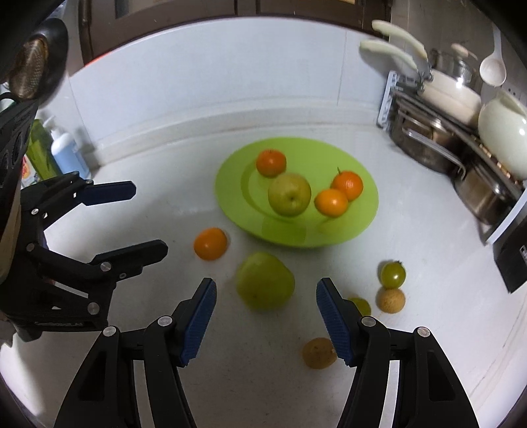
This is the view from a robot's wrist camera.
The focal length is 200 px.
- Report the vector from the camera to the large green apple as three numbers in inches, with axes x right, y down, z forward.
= (0.0, 1.6, 5.8)
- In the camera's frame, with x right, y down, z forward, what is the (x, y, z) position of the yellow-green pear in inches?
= (0.9, -1.3, 8.2)
